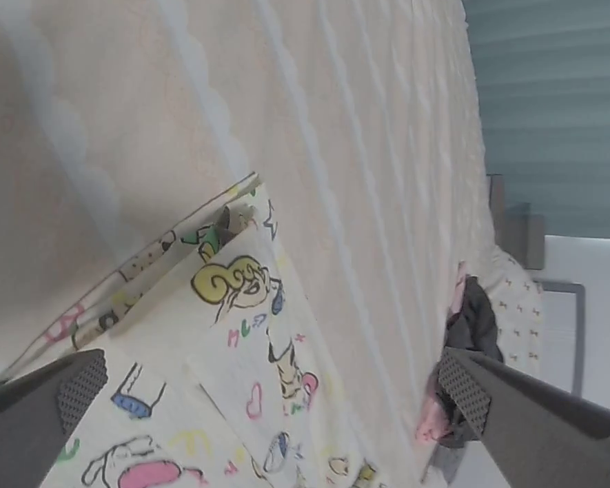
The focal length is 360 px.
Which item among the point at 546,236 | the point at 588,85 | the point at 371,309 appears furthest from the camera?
the point at 546,236

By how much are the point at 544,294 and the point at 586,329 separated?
0.257 meters

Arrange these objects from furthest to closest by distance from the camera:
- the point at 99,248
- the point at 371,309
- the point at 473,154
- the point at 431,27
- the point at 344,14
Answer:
1. the point at 473,154
2. the point at 431,27
3. the point at 371,309
4. the point at 344,14
5. the point at 99,248

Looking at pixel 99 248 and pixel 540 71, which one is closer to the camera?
pixel 99 248

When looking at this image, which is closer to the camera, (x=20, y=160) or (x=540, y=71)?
(x=20, y=160)

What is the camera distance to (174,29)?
0.145 meters

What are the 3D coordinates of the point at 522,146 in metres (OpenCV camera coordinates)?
(0.970, -0.397, 1.421)

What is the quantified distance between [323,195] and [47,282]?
200 millimetres

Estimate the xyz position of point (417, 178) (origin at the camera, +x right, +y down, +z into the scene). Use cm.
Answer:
(15.9, -8.8, 48.9)

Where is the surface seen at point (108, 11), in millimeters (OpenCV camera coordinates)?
(-82, -95, 116)

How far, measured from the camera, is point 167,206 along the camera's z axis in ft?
0.523

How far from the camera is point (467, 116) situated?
868 millimetres

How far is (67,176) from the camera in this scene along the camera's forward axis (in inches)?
4.63

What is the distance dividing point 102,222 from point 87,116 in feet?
0.144

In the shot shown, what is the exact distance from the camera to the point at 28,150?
0.103 meters

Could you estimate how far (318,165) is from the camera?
263mm

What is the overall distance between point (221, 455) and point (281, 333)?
7.9 centimetres

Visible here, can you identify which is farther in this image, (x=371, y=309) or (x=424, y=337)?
(x=424, y=337)

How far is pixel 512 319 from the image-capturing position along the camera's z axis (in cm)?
131.0

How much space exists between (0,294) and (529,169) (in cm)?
185.3

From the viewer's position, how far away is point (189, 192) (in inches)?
6.65

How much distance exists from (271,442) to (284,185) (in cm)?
16.8

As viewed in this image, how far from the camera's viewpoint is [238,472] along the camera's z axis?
19.7 centimetres
